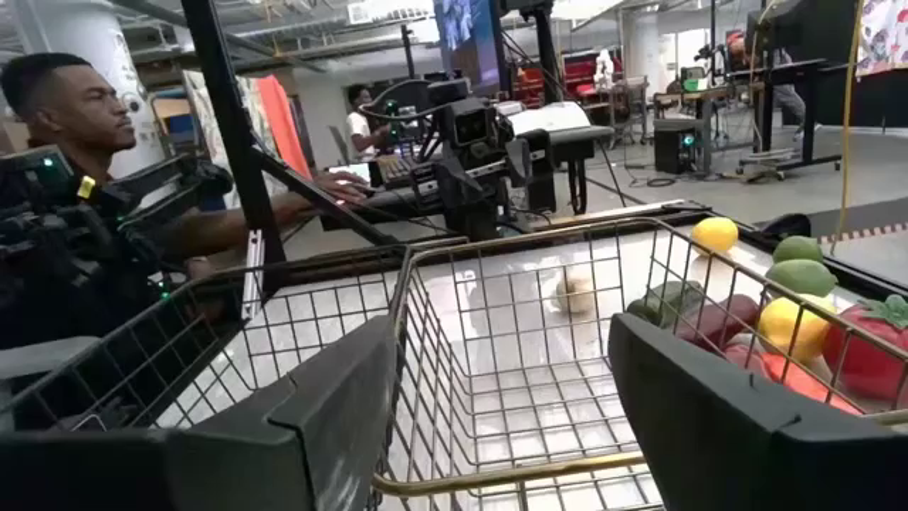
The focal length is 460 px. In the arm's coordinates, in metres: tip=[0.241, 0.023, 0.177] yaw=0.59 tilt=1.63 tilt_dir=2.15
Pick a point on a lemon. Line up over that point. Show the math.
Lemon: pixel (781, 312)
Spot straight below the gripper: below the picture
Error right in the picture ≈ 0.236 m
Error up in the picture ≈ 0.251 m
Picture right, in the arm's axes = (cos(yaw), sin(yaw)) = (cos(0.59), sin(0.59)) = (0.831, 0.556)
Picture up, in the arm's axes = (-sin(yaw), cos(yaw)) = (-0.556, 0.831)
Move = error right · picture right + error up · picture up = 0.236 · (0.831, 0.556) + 0.251 · (-0.556, 0.831) = (0.057, 0.340) m
Target = tip + move = (0.241, 0.023) + (0.057, 0.340) = (0.298, 0.363) m
Distance to move = √(0.057² + 0.340²) = 0.345 m
Lined up before the move (within 0.02 m)? 0.345 ≥ 0.02, so no
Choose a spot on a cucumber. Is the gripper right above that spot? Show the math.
Cucumber: pixel (678, 297)
Spot straight below the gripper: below the picture
Error right in the picture ≈ 0.186 m
Error up in the picture ≈ 0.330 m
Picture right, in the arm's axes = (cos(yaw), sin(yaw)) = (cos(0.59), sin(0.59)) = (0.831, 0.556)
Picture up, in the arm's axes = (-sin(yaw), cos(yaw)) = (-0.556, 0.831)
Move = error right · picture right + error up · picture up = 0.186 · (0.831, 0.556) + 0.330 · (-0.556, 0.831) = (-0.029, 0.378) m
Target = tip + move = (0.241, 0.023) + (-0.029, 0.378) = (0.212, 0.401) m
Distance to move = √((-0.029)² + 0.378²) = 0.379 m
Lined up (within 0.02 m)? 0.379 ≥ 0.02, so no
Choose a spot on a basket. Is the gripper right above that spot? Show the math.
Basket: pixel (508, 437)
Spot straight below the gripper: below the picture
Error right in the picture ≈ -0.002 m
Error up in the picture ≈ 0.197 m
Picture right, in the arm's axes = (cos(yaw), sin(yaw)) = (cos(0.59), sin(0.59)) = (0.831, 0.556)
Picture up, in the arm's axes = (-sin(yaw), cos(yaw)) = (-0.556, 0.831)
Move = error right · picture right + error up · picture up = -0.002 · (0.831, 0.556) + 0.197 · (-0.556, 0.831) = (-0.111, 0.163) m
Target = tip + move = (0.241, 0.023) + (-0.111, 0.163) = (0.130, 0.186) m
Distance to move = √((-0.111)² + 0.163²) = 0.197 m
Lined up (within 0.02 m)? 0.197 ≥ 0.02, so no
